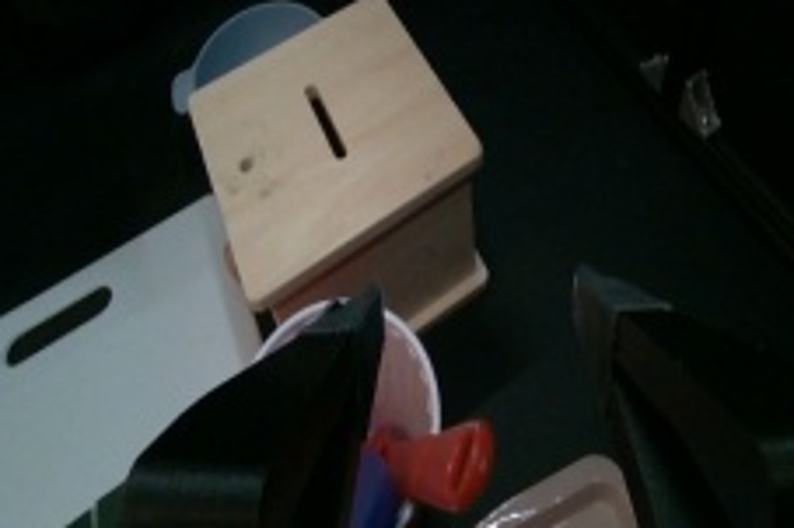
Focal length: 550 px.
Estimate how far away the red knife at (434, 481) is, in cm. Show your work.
True size: about 2.7 cm
Opposite edges: (431, 434), (437, 508)
Apparent size = sqrt((437 - 431)^2 + (508 - 434)^2) = 74 px
Distance = focal length * true size / apparent size = 550 * 2.7 / 74 = 20.1 cm
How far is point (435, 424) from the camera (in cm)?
24.9
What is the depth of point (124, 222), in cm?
45.7
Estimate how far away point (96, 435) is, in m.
0.370
